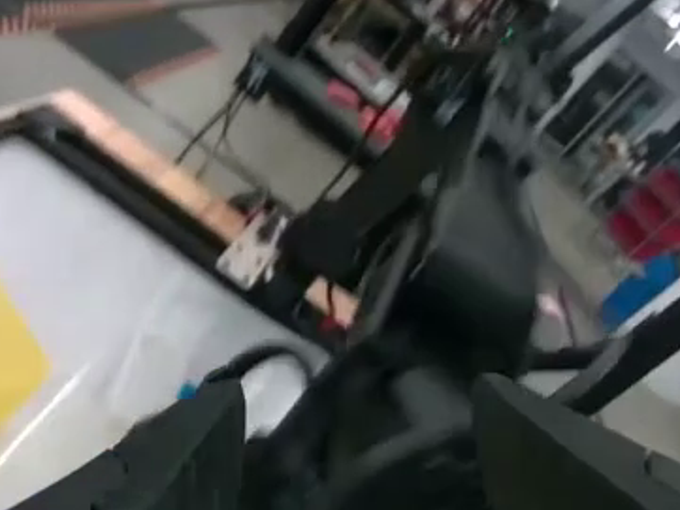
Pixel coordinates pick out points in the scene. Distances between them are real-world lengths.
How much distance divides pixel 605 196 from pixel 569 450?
5777mm

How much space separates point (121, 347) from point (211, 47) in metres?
3.589

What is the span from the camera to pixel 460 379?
247 millimetres

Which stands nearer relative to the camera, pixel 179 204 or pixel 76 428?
pixel 76 428

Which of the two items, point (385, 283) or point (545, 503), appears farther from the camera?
point (385, 283)

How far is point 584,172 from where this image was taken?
5.398m

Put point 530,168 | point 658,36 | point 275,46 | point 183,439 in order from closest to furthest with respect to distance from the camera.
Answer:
1. point 183,439
2. point 530,168
3. point 275,46
4. point 658,36

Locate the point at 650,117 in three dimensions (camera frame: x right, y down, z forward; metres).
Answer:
(2.464, -1.087, 5.046)

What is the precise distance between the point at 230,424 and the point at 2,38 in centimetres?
287.8

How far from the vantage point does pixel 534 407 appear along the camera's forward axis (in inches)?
3.50

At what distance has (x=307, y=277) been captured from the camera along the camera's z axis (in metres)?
0.756

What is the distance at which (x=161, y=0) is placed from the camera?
3885 mm

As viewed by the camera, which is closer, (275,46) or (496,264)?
(496,264)

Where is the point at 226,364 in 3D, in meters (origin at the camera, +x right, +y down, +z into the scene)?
(-0.117, 0.113, 0.619)

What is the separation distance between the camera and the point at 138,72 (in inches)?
117.27

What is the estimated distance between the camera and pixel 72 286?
22.83 inches

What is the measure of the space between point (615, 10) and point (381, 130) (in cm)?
39.5

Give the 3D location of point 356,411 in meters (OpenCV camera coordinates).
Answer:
(0.006, 0.059, 0.229)

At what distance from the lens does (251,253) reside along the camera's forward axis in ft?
2.571

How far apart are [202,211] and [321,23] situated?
496 millimetres

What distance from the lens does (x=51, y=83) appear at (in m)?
2.429

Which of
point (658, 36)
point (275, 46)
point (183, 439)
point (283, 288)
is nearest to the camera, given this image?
point (183, 439)

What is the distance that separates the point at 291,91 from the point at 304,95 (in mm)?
29
